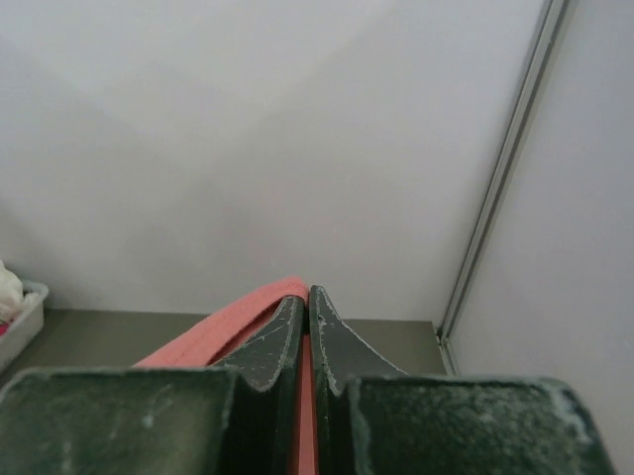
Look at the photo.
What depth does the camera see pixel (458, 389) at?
3.3 centimetres
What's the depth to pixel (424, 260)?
86.5 centimetres
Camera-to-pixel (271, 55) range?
61.7 centimetres
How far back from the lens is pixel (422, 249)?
84.6 centimetres
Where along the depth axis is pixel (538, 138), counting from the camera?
62.9 centimetres
